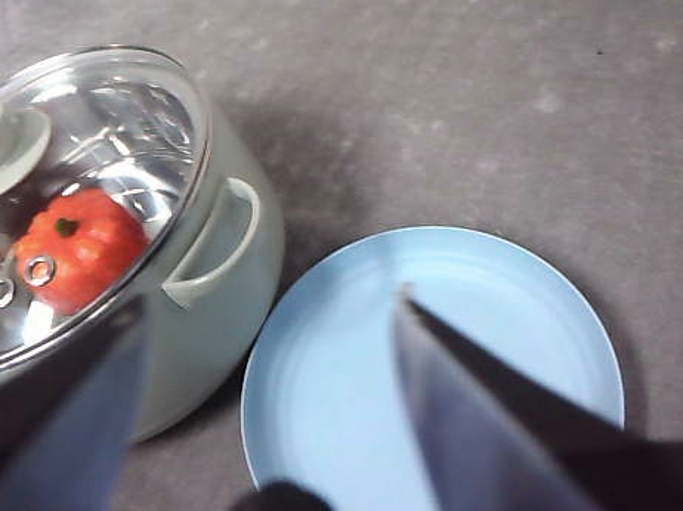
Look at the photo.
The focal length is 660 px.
[INFO] lateral correction for the blue plate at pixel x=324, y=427: Right.
[INFO] the blue plate z-depth: 0.381 m.
[INFO] hand-cam up/down offset from the gripper's centerline to the blue plate: Down by 0.196 m.
